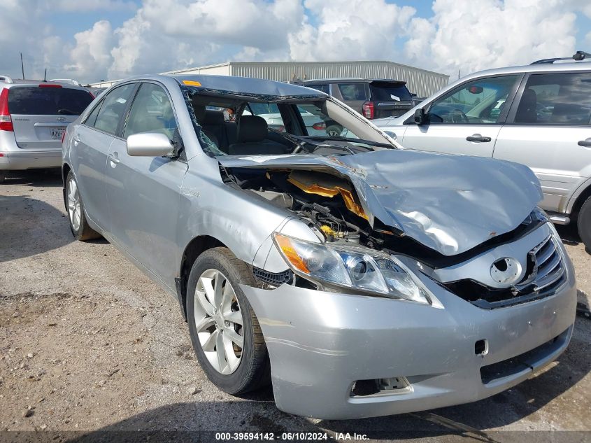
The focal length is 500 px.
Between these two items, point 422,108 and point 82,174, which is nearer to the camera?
point 82,174

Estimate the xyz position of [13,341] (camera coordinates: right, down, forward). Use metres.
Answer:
(-1.77, 0.75, 3.16)

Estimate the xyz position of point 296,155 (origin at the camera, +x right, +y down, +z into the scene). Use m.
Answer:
(0.00, -0.40, 3.08)

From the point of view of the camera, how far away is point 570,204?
495 centimetres

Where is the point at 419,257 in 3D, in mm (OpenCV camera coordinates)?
(568, 167, 2301)

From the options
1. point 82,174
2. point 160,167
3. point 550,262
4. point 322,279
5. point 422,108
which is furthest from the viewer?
point 422,108

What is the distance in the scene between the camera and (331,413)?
2080 millimetres

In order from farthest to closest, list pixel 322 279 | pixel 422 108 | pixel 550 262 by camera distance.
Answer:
pixel 422 108 → pixel 550 262 → pixel 322 279

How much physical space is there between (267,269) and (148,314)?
67.5 inches

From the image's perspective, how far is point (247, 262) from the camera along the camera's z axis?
231 centimetres

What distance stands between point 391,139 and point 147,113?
1948 mm

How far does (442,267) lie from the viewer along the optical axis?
225 cm

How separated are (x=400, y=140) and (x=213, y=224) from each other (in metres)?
4.16

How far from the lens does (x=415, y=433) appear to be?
2.38 m

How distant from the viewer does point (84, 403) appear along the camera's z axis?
2.57 m

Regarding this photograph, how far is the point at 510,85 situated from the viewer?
5418 millimetres

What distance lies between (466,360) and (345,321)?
0.54 meters

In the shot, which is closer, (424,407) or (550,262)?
(424,407)

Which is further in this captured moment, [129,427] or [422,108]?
[422,108]

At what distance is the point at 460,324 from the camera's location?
2.05 meters

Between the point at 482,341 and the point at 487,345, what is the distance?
27 mm

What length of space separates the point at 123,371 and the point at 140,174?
1292 mm

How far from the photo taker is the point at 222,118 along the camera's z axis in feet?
12.6
